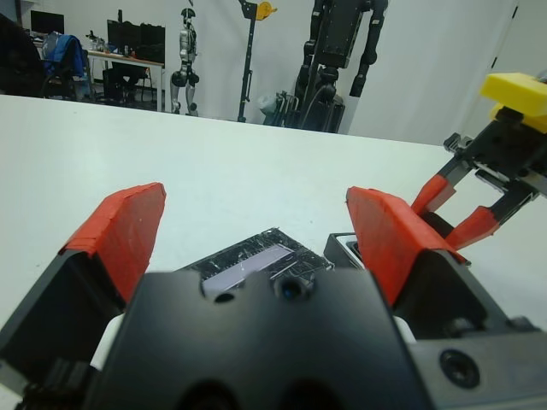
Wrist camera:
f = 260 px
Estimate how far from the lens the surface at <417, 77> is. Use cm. Looks like 241.4 cm.
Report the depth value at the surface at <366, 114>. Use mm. It's about 2577 mm away.
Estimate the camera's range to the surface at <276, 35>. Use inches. 92.4 in.
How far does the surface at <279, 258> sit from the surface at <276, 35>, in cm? It's about 275.5 cm.
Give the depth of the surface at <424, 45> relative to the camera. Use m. Close to 2.289 m.
